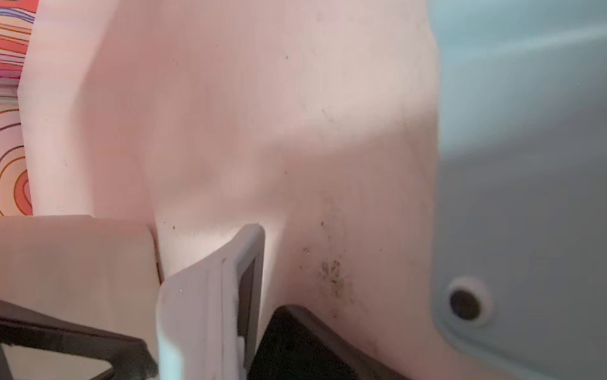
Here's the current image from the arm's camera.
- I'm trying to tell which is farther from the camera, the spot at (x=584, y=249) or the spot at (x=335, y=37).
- The spot at (x=335, y=37).
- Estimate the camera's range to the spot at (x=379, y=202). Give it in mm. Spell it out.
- One hundred fifty-two millimetres.
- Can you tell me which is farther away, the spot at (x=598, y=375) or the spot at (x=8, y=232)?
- The spot at (x=8, y=232).
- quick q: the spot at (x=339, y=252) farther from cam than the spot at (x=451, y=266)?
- Yes.
